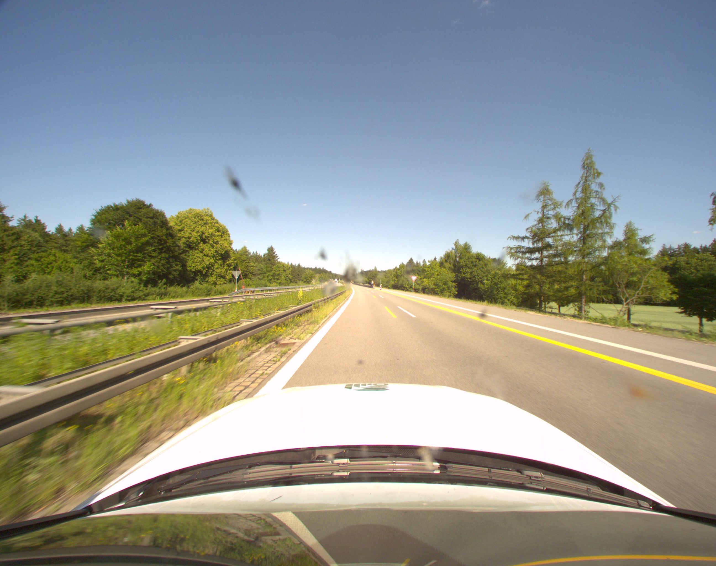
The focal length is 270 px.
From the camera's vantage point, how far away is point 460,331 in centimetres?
816

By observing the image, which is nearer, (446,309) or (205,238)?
(446,309)

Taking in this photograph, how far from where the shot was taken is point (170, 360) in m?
3.32

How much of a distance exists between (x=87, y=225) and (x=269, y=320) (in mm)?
64912

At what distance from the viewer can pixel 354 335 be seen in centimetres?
791

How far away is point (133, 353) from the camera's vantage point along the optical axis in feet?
10.7

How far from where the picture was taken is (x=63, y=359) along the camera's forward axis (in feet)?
9.16

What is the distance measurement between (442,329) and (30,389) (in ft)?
27.1

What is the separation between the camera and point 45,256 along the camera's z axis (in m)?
43.5

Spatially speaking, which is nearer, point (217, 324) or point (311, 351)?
point (217, 324)

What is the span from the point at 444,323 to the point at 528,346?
3856 millimetres

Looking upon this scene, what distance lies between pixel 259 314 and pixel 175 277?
63090 millimetres

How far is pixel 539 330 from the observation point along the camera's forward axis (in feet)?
26.9

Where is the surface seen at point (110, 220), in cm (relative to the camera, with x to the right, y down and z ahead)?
(-4572, -1096, 4847)

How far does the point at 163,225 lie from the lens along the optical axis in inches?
2195

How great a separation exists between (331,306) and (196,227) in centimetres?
6497

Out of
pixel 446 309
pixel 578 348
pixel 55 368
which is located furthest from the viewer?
pixel 446 309

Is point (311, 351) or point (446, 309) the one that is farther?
point (446, 309)

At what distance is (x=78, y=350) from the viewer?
289 cm

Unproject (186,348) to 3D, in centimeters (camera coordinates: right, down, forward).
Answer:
(-239, 90, 364)

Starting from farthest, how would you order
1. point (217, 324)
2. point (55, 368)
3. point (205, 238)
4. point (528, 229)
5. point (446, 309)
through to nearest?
point (205, 238), point (528, 229), point (446, 309), point (217, 324), point (55, 368)

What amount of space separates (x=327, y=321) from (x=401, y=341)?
464 centimetres

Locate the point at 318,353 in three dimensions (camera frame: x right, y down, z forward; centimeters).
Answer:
(-98, 156, 585)
